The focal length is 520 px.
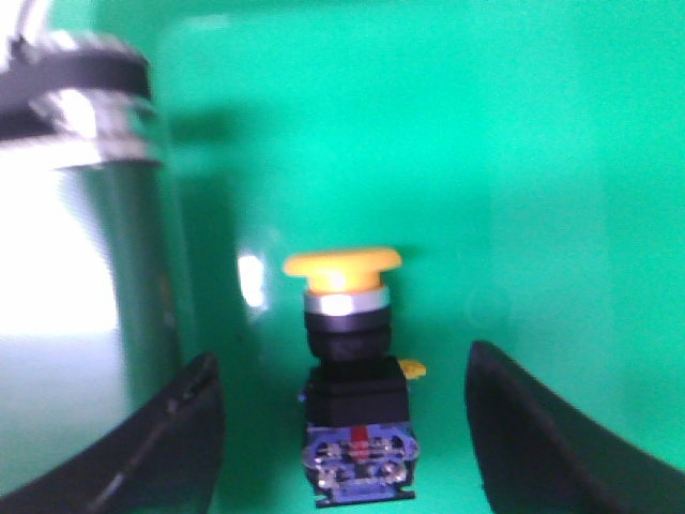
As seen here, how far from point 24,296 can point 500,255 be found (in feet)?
0.483

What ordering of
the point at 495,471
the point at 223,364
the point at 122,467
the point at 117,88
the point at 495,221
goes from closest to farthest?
the point at 122,467
the point at 495,471
the point at 117,88
the point at 223,364
the point at 495,221

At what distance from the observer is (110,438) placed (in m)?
0.080

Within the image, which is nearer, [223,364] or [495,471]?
[495,471]

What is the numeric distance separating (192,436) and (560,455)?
0.061m

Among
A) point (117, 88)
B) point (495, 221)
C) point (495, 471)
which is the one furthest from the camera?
point (495, 221)

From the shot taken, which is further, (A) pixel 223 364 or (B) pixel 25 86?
(A) pixel 223 364

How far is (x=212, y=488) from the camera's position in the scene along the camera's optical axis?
10.6 centimetres

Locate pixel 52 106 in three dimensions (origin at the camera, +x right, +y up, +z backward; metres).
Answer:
(-0.065, 0.031, -0.117)

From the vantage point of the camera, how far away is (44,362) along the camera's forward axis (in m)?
0.119

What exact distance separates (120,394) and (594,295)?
160 millimetres

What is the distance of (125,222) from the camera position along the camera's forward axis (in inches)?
4.84

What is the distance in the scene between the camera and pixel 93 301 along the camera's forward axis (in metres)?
0.120

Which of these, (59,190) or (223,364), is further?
(223,364)

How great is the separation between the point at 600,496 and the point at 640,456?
0.014 meters

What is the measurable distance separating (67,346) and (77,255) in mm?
21

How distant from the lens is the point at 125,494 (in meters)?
0.068

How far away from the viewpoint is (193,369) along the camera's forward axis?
10.3 cm

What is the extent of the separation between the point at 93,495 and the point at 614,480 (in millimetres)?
65

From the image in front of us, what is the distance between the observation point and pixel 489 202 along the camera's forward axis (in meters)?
0.191

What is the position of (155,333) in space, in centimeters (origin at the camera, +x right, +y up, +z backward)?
(-4.5, -2.1, -12.5)

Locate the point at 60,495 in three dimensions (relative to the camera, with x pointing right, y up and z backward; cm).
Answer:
(-3.6, -3.1, -6.6)

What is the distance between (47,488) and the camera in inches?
2.66
